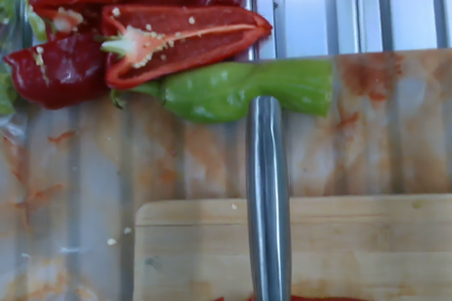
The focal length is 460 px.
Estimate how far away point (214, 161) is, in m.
0.345
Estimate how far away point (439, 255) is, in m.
0.310
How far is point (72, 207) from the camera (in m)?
0.350
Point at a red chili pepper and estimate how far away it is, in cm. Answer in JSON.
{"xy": [59, 82], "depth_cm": 32.2}
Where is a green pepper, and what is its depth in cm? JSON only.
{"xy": [208, 93], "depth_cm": 32.2}
